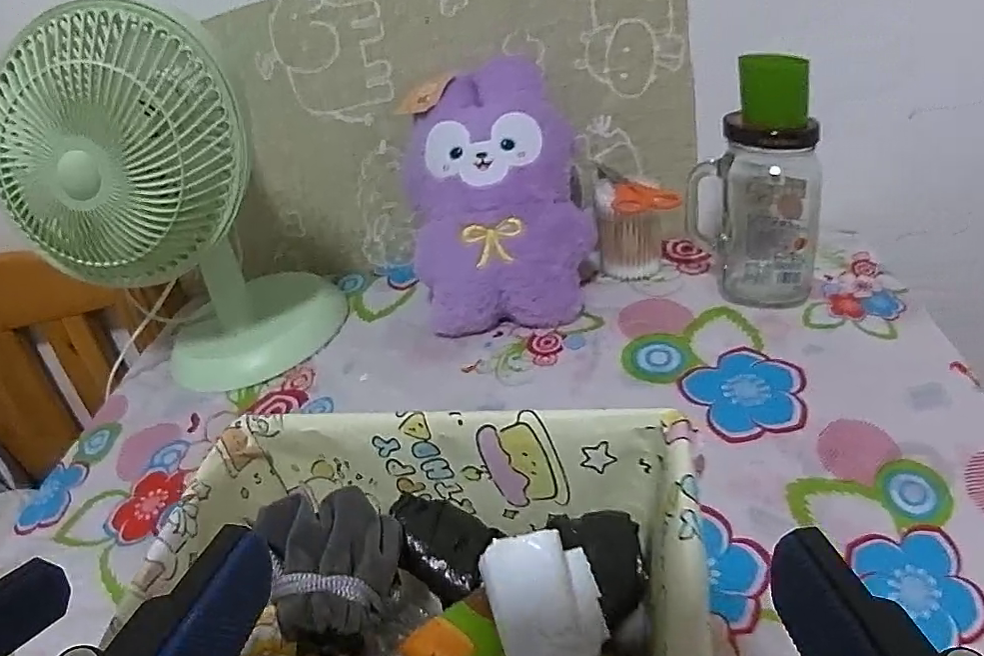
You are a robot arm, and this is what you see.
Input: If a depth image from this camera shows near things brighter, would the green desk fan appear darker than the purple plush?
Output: no
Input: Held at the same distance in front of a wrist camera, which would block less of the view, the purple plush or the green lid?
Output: the green lid
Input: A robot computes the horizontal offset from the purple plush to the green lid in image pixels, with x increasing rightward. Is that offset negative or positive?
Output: positive
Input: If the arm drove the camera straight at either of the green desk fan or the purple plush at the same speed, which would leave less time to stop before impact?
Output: the green desk fan
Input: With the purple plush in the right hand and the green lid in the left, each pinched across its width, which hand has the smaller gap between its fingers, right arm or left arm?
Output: left arm
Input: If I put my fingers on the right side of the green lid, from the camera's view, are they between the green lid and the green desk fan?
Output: no
